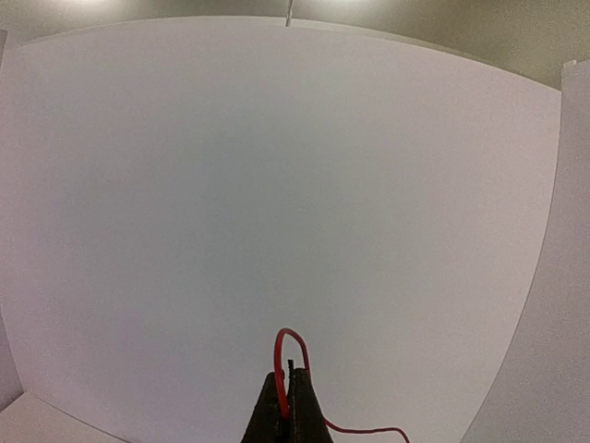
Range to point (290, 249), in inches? Approximately 18.9 inches.
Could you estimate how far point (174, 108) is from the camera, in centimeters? Roughly 45.6 centimeters from the viewpoint.
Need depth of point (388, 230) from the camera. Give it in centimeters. Its depth is about 46.4 centimeters.
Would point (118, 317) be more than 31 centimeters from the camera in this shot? Yes
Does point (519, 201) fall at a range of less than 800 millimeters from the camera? Yes
